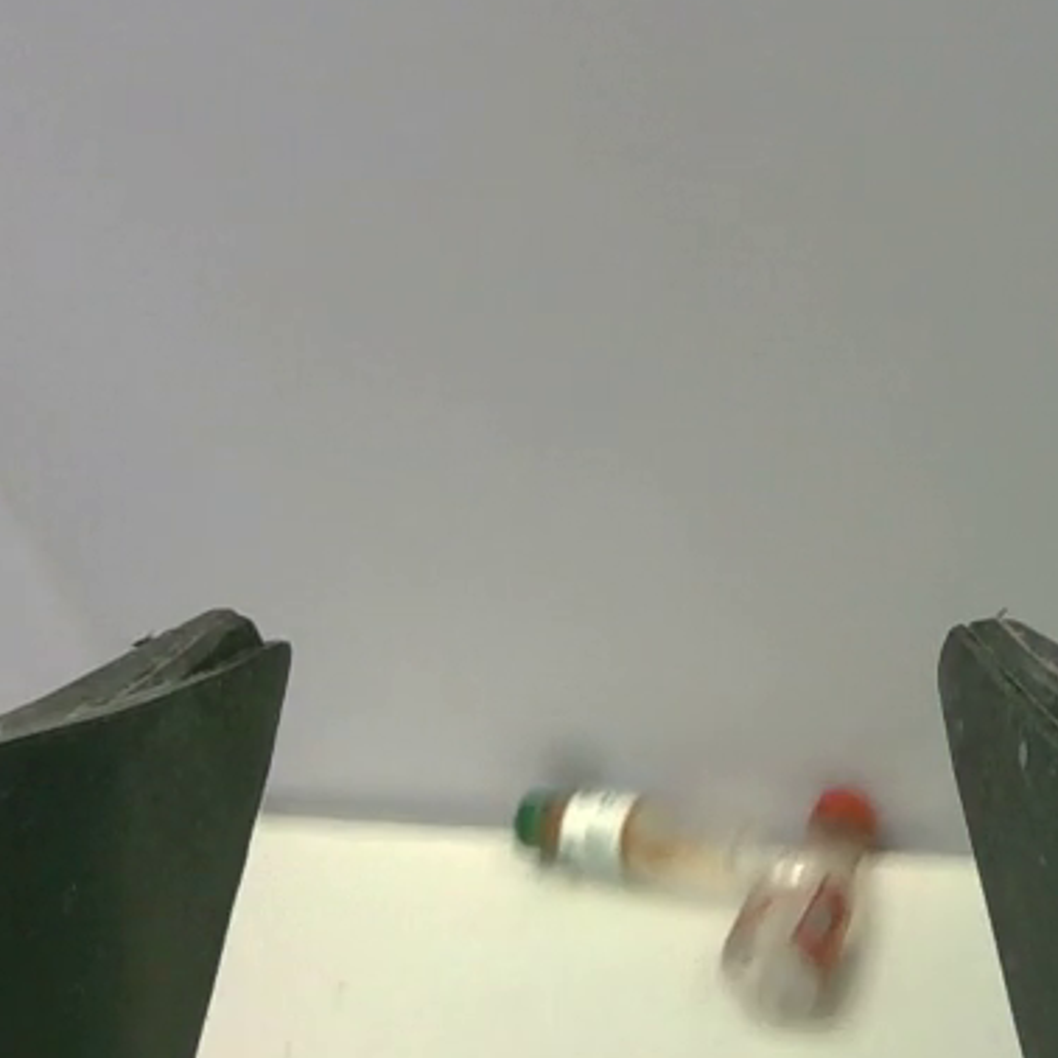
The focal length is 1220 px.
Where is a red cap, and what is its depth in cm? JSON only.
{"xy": [843, 807], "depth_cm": 76.6}
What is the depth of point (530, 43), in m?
0.561
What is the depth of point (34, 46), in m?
0.648
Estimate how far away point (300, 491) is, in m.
0.779
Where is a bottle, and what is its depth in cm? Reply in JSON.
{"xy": [785, 947], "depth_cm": 66.0}
